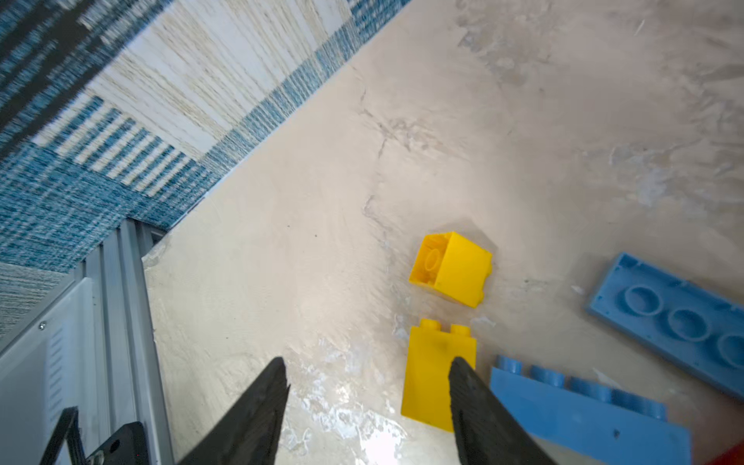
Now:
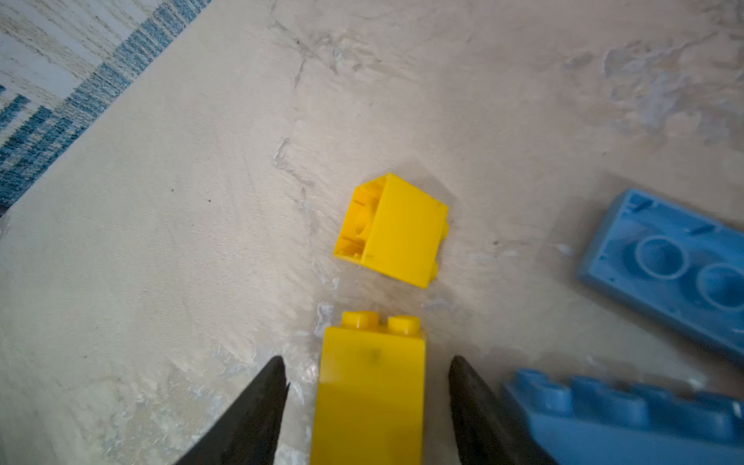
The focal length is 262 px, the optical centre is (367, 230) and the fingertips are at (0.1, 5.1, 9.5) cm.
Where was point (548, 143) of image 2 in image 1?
[567, 212]
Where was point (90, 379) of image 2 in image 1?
[230, 354]
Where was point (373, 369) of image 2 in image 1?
[443, 354]
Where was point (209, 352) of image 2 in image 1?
[316, 342]
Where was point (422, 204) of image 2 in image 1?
[474, 251]
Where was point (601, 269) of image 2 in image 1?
[599, 305]
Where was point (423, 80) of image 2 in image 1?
[474, 160]
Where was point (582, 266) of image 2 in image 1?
[587, 302]
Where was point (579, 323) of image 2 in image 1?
[587, 343]
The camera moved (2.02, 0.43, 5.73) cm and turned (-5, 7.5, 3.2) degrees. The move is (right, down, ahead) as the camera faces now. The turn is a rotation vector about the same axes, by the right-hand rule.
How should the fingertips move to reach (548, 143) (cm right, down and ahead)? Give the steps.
Same point in image 1: (567, 212)
Lens distortion: small, but non-square pixels can throw off triangulation
Depth by eye ≈ 11.1 cm
Right of the camera ≈ 7.7 cm
Down from the camera ≈ -3.5 cm
Offset = (right, down, depth) - fingertips = (7.7, -3.5, 11.1) - (0.1, 5.1, 9.5) = (7.6, -8.6, 1.6) cm
Between the fingers? no
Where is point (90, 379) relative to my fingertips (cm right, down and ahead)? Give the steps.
Same point in image 1: (230, 354)
Lens distortion: small
With the camera's turn undone = (230, 354) rotated by (5, -7.5, -3.2) degrees = (197, 344)
Disparity in x = 197 - 90 = 107 px
Pixels from centre = 197 - 367 = -170 px
Depth = (focal length × move right - pixels from centre × move ahead) / disparity = (262 × 2.02 - (-170) × 5.73) / 107 = (529.24 - (-974.1)) / 107 = 1503.34 / 107 = 14.0 cm
Right of the camera ≈ -14.9 cm
Down from the camera ≈ 7.5 cm
Offset = (right, down, depth) - fingertips = (-14.9, 7.5, 14.0) - (0.1, 5.1, 9.5) = (-15.0, 2.4, 4.5) cm
Between the fingers? no
